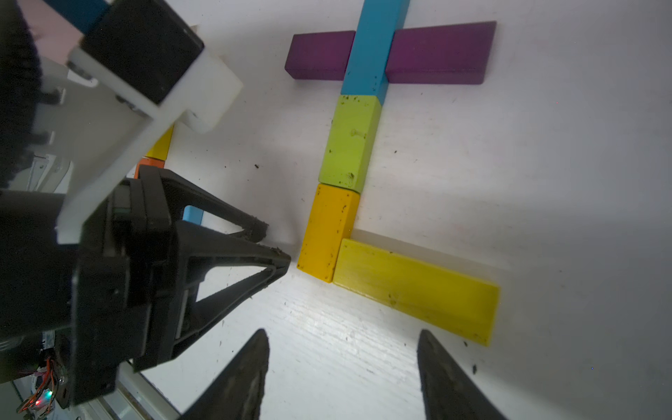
what's the real distance the purple bar at (437, 54) to the teal block at (372, 57)
A rough figure will do.
Answer: 43 millimetres
longest dimension the purple bar at (437, 54)
A rough figure will do.
Answer: 58 millimetres
Can I get the width of the yellow block at (442, 296)? A rough figure will do.
Answer: 29 millimetres
I want the one farther from the camera, the yellow block at (442, 296) or the teal block at (372, 57).
Answer: the teal block
